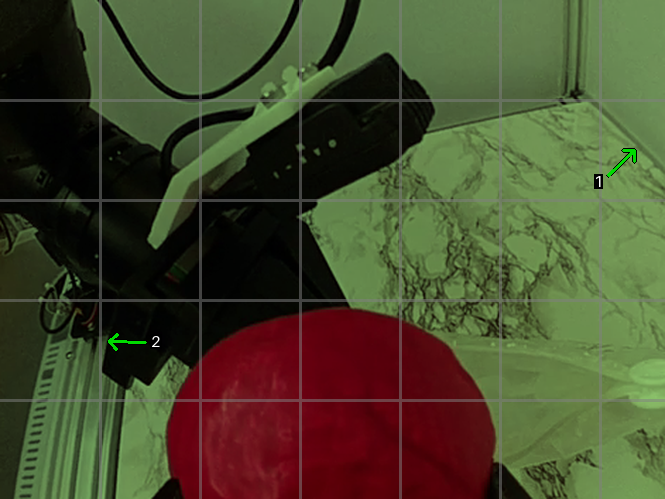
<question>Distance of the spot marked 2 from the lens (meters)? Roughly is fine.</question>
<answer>About 0.16 m</answer>
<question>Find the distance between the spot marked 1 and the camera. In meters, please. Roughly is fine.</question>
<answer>About 0.58 m</answer>
